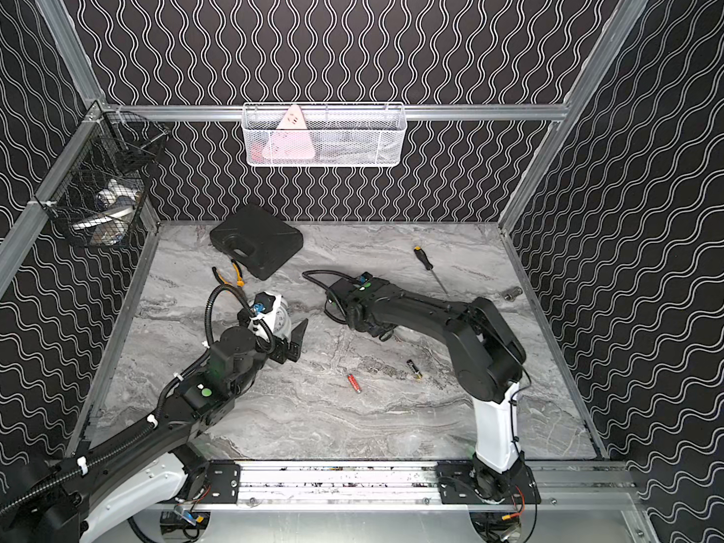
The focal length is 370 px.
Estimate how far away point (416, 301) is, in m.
0.624
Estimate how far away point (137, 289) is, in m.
1.104
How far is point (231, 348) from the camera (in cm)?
58.3
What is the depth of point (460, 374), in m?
0.546
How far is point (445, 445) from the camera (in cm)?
81.4
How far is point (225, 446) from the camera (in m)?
0.815
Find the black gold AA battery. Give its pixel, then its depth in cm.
(417, 374), 90.1 cm
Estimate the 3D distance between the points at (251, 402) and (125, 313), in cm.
48.1
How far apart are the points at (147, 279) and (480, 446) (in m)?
0.935
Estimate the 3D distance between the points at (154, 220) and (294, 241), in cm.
49.3
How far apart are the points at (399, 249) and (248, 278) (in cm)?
48.1
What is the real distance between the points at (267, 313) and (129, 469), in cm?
29.9
